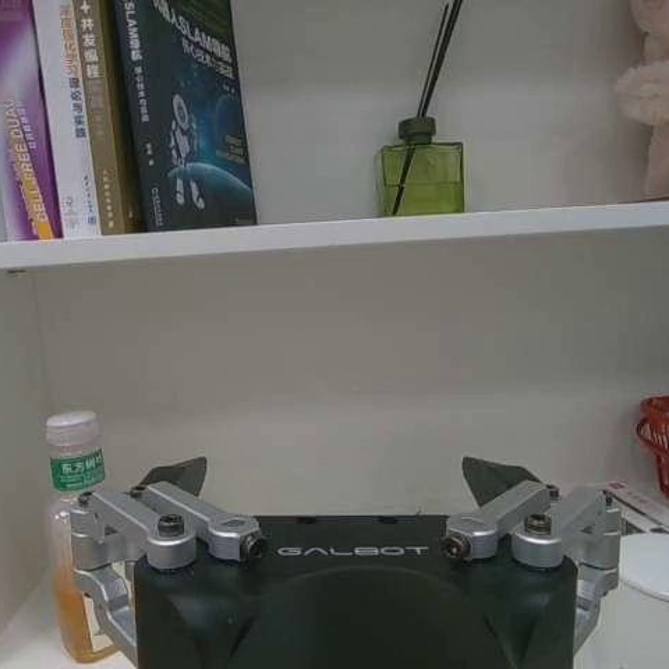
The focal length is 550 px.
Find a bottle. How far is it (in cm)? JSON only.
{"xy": [421, 170], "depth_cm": 60.0}
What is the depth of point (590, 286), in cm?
67.4
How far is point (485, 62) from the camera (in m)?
0.623
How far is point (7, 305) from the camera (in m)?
0.557
